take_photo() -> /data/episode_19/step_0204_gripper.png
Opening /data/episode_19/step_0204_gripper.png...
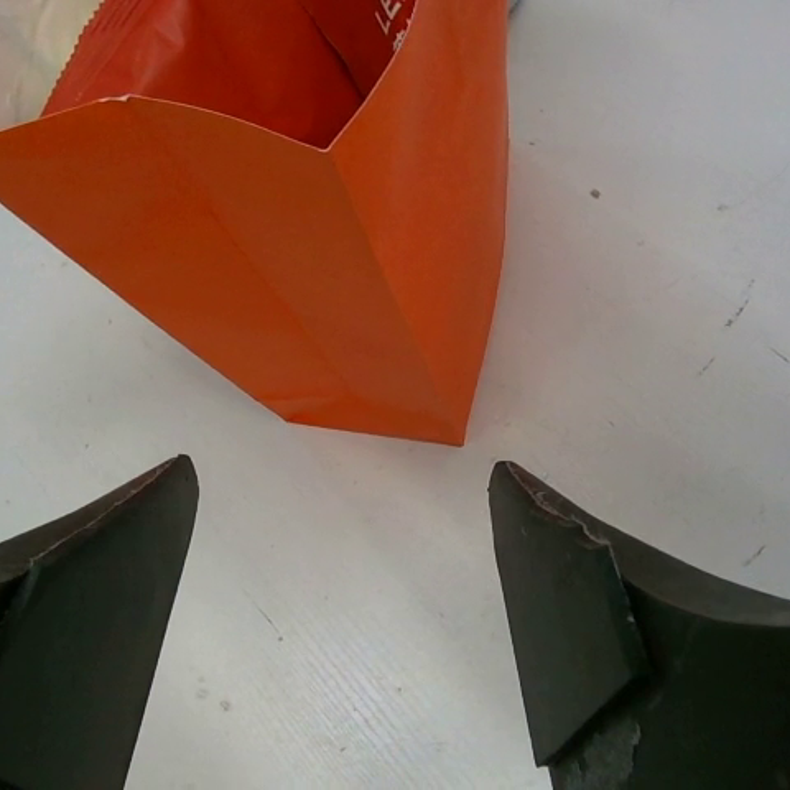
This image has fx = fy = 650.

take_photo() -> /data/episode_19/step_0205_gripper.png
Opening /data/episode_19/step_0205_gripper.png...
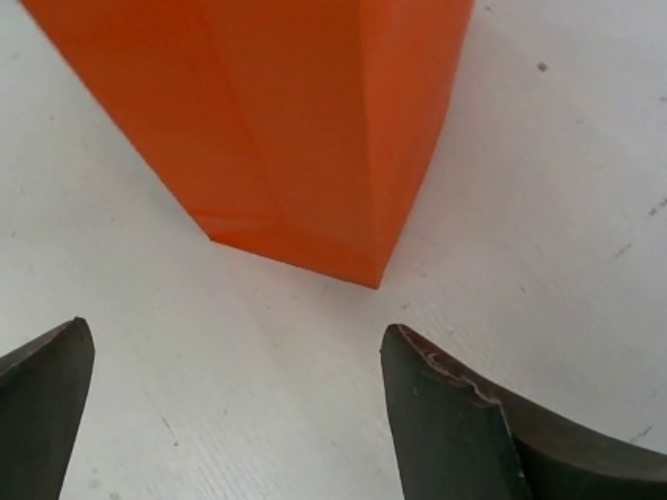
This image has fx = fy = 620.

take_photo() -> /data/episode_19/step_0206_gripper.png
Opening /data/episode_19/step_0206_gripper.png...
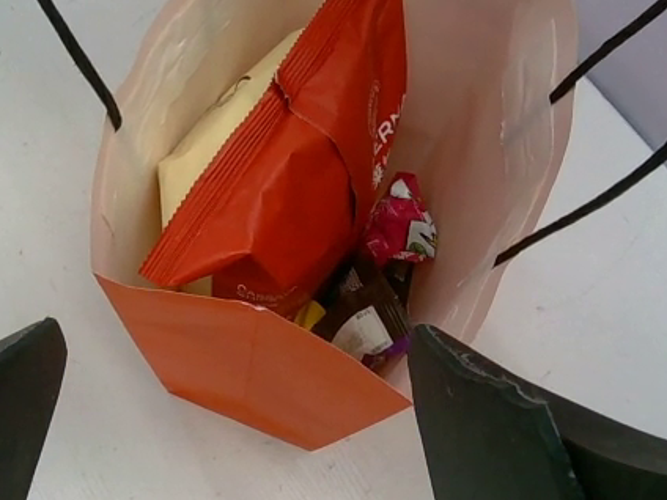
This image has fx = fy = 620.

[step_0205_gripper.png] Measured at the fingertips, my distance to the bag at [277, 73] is 80mm.
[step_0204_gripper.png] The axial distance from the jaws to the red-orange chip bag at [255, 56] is 129mm.
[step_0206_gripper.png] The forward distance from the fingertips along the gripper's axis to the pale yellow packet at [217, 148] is 116mm.
